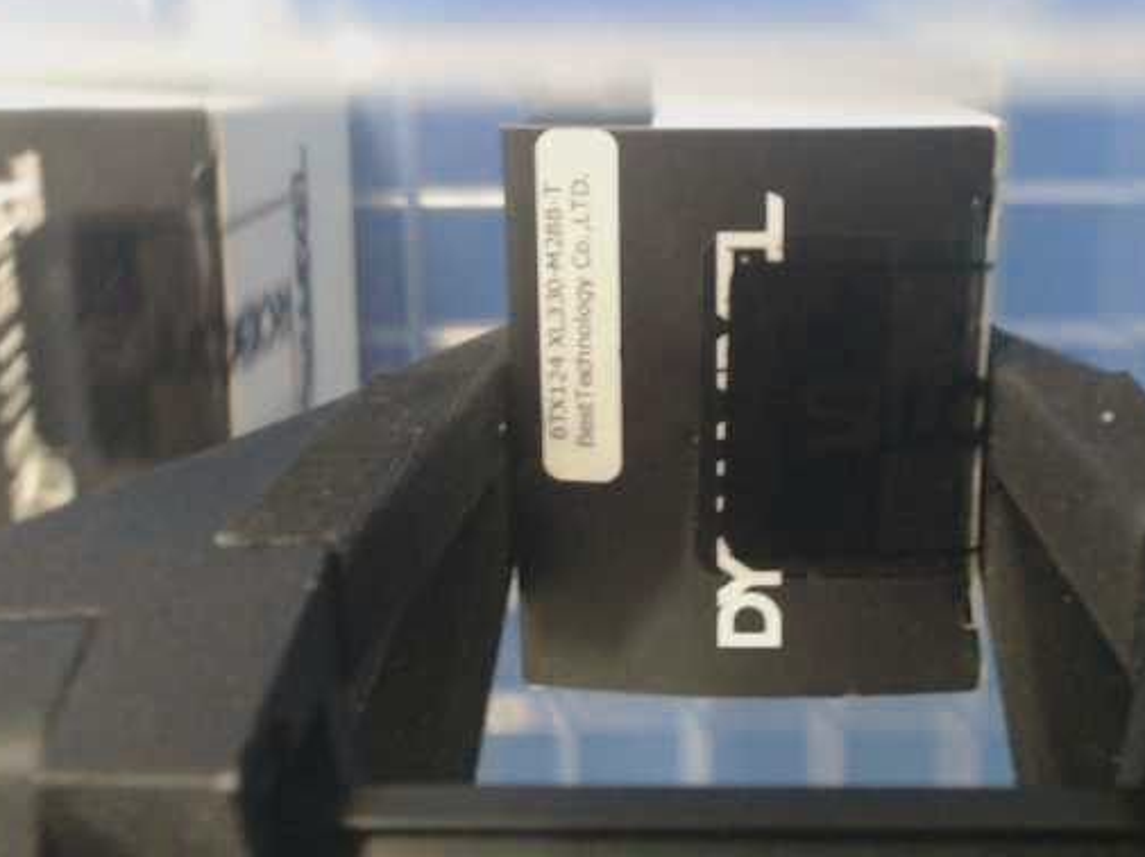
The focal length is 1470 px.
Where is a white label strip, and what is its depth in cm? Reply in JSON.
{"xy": [579, 302], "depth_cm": 13.9}
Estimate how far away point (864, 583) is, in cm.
14.4
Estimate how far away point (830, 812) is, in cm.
7.4
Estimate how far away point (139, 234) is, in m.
0.18
